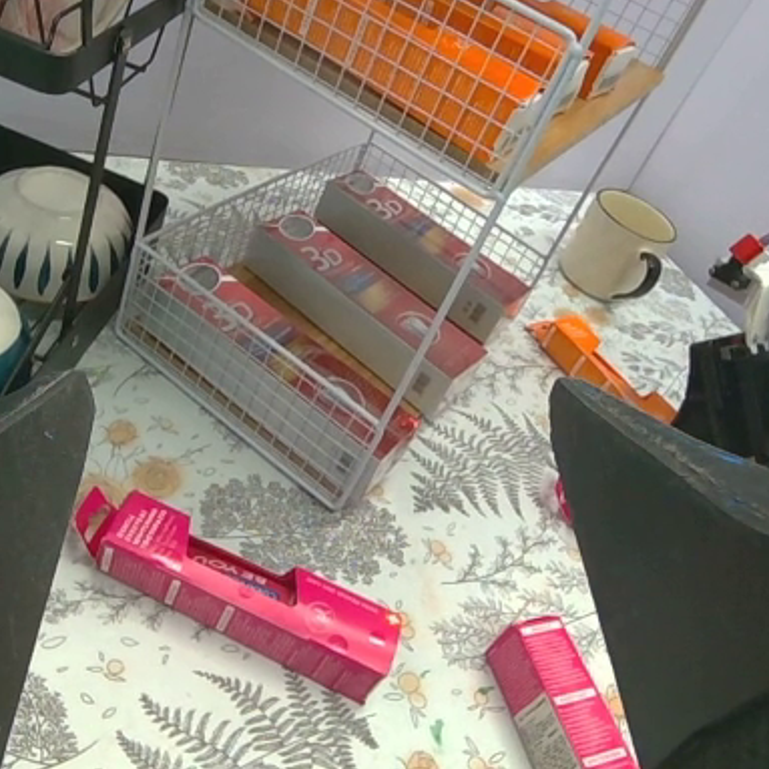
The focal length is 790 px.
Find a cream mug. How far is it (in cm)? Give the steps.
Pixel: (611, 260)
Opposite edges: (578, 225), (659, 274)
Span in the image = sqrt((659 - 578)^2 + (274 - 225)^2) = 95 px
Real span ≈ 9.4 cm
Distance from the camera = focal length * real span / span in the image = 790 * 9.4 / 95 = 78.2 cm
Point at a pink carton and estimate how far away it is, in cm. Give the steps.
Pixel: (571, 733)
Opposite edges: (518, 727), (595, 689)
Span in the image = sqrt((595 - 518)^2 + (727 - 689)^2) = 86 px
Real span ≈ 4.6 cm
Distance from the camera = focal length * real span / span in the image = 790 * 4.6 / 86 = 42.3 cm
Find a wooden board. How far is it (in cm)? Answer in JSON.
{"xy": [585, 119], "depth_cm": 44.0}
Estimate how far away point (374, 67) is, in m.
0.376
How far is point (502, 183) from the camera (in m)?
0.352
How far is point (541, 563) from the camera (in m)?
0.518
